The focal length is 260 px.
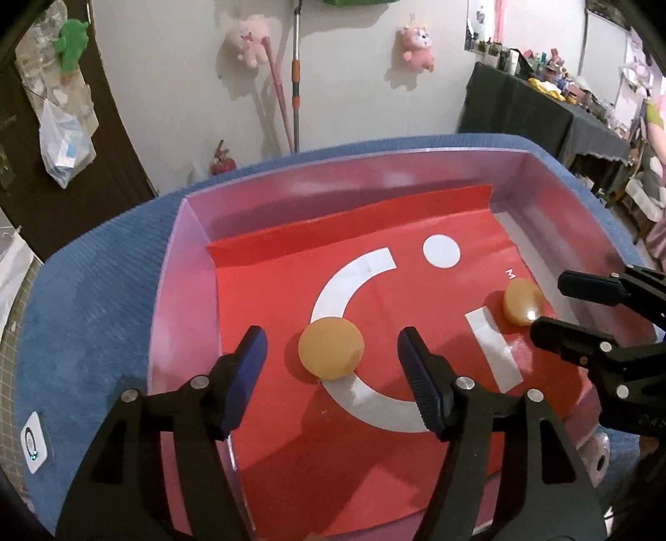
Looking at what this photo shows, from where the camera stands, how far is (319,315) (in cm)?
17.2

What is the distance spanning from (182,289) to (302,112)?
1.18 m

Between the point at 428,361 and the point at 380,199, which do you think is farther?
the point at 380,199

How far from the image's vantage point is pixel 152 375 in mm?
83

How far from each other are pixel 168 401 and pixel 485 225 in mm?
258

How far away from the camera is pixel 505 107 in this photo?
870 mm

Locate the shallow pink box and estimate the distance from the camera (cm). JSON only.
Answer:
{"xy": [196, 258], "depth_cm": 15.8}

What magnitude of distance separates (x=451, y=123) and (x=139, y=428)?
168.4 centimetres

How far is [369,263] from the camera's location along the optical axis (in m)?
0.19

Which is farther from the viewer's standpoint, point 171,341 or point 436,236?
point 436,236

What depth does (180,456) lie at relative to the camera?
4.2 cm

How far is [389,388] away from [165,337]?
0.419 feet

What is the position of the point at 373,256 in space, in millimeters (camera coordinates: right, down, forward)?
(33, -8, 197)

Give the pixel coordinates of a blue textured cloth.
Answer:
(96, 291)

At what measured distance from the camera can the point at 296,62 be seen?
0.76 metres

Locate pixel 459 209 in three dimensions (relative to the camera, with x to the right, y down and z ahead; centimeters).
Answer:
(11.9, -5.3, 21.3)

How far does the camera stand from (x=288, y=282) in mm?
187

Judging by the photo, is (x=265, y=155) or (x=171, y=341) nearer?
(x=171, y=341)

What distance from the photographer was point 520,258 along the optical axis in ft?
0.61

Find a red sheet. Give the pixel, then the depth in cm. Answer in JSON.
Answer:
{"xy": [291, 291], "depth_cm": 18.3}
